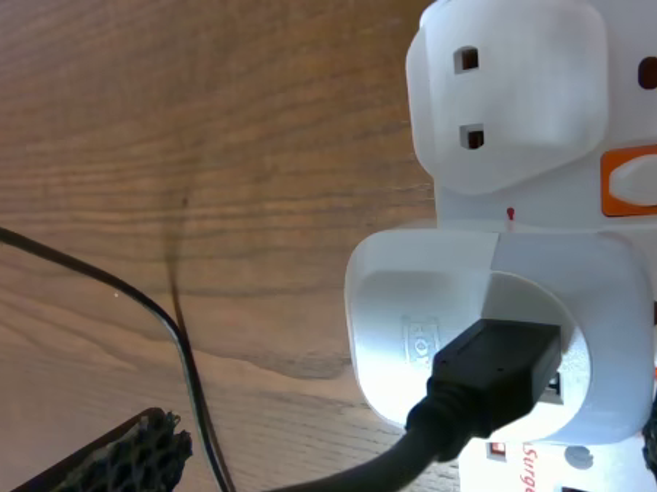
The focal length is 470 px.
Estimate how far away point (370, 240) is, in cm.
11.0
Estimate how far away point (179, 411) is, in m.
0.250
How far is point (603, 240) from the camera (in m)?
0.091
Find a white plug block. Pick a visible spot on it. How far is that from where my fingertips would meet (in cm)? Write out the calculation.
Where the fingertips would meet: pixel (393, 433), depth ≈ 9.5 cm
White plug block: pixel (507, 57), depth ≈ 10.8 cm
Forward = object depth - fingertip depth = 10.8 - 9.5 = 1.3 cm
Right of the fingertips ≈ 2.6 cm
Down from the fingertips ≈ -8.1 cm
Distance = sqrt(forward^2 + right^2 + down^2) = sqrt(1.3^2 + 2.6^2 + (-8.1)^2) = 8.6 cm
